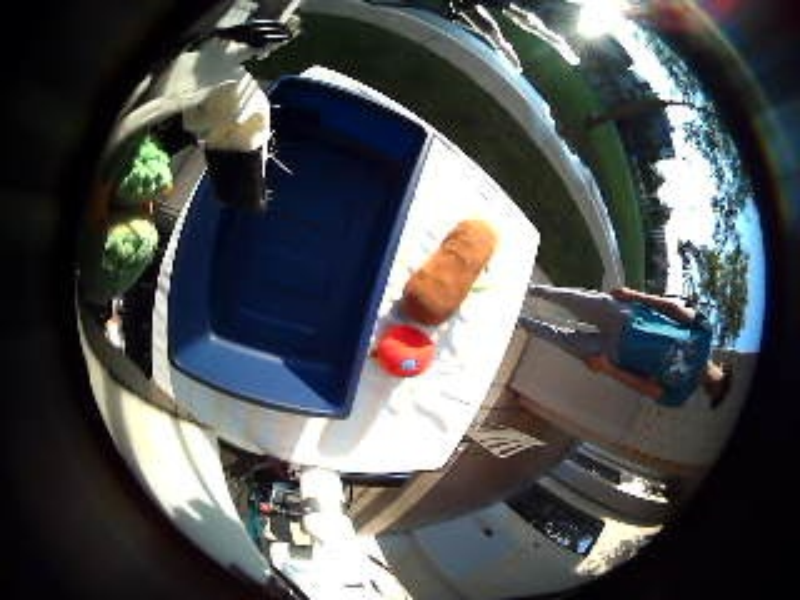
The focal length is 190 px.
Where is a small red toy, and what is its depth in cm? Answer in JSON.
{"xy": [403, 353], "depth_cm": 24.4}
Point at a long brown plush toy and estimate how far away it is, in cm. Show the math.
Pixel: (438, 288)
Opposite edges: (432, 256), (469, 289)
Apparent size = √((469 − 432)² + (289 − 256)²) = 50 px
Physical size ≈ 7.3 cm
Distance from the camera = focal length × physical size ÷ apparent size = 190 × 7.3 ÷ 50 = 27.7 cm
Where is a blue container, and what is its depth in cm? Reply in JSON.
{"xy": [276, 291], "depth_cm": 22.5}
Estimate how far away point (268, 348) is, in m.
0.218
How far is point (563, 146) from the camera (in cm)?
204.1
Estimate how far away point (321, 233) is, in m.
0.248
